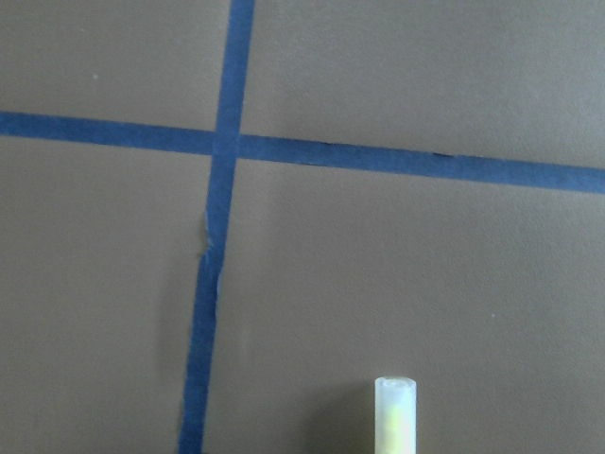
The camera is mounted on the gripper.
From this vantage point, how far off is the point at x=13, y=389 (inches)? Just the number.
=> 7
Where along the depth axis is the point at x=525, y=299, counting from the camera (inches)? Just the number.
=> 7
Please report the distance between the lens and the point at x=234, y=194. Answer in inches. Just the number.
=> 7
